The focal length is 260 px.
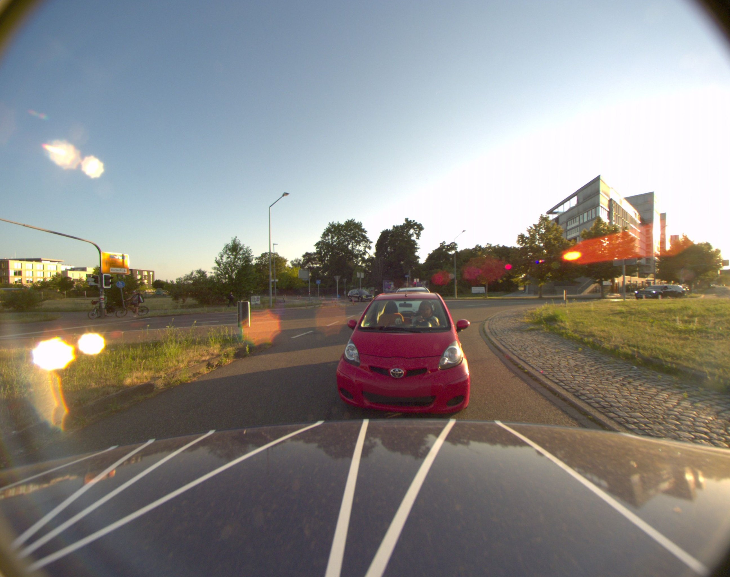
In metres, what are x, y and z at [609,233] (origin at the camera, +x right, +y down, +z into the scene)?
(36.19, -8.61, 38.25)

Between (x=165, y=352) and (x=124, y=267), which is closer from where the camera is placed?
(x=165, y=352)

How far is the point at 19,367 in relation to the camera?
5210 mm

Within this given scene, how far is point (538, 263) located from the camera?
38.4 m

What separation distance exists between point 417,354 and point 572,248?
162 ft

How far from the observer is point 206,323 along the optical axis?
46.9ft

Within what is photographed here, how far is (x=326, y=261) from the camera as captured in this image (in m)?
73.1

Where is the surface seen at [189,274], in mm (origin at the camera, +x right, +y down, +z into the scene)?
(-18181, -1693, 26262)

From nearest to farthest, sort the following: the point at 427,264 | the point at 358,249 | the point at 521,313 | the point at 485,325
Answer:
the point at 485,325, the point at 521,313, the point at 427,264, the point at 358,249

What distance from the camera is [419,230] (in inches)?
1967

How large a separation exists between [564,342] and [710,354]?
7.54ft

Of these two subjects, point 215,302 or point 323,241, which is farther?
point 323,241

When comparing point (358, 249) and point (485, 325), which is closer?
point (485, 325)

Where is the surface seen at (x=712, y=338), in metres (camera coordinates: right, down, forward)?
(8.33, 1.13, 6.16)

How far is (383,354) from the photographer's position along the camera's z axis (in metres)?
3.13

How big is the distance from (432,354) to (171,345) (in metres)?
6.92

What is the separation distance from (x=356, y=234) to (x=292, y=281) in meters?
25.1

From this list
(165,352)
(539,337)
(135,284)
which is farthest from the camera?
(135,284)

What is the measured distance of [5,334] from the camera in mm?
12047

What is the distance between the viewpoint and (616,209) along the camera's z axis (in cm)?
7264

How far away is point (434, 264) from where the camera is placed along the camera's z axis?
6711 cm

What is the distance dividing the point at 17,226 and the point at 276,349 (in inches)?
703

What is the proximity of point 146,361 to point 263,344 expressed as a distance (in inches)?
112
